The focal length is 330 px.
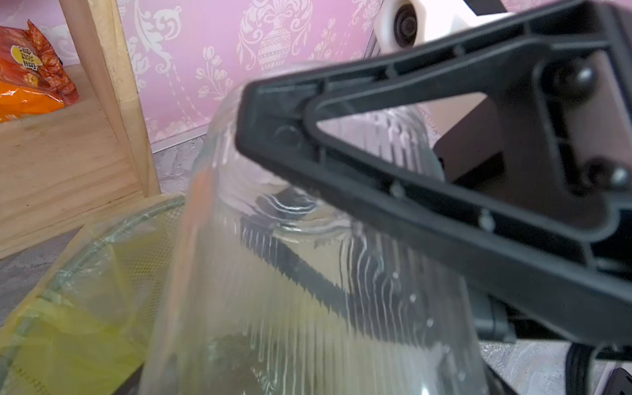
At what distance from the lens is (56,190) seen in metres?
0.279

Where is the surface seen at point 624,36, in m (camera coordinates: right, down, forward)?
(0.056, -0.028, 0.060)

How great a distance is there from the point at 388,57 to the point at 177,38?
0.549 meters

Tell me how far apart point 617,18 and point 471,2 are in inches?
3.14

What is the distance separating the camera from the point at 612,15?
6.1 cm

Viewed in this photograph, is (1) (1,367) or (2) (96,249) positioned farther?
(2) (96,249)

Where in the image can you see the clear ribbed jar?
(303, 323)

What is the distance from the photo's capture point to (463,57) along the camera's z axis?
0.211ft

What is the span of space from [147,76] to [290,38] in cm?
29.1

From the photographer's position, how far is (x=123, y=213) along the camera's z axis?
21.7cm

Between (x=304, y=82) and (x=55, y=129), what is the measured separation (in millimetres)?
354

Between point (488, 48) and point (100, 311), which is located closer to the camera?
point (488, 48)

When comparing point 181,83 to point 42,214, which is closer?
point 42,214

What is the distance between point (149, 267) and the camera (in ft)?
0.799

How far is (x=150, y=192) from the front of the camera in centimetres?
29.8

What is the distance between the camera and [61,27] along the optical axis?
1.331 feet

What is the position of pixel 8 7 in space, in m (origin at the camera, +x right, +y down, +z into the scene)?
(-0.350, -0.203, 0.362)

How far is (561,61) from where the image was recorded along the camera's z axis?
67mm
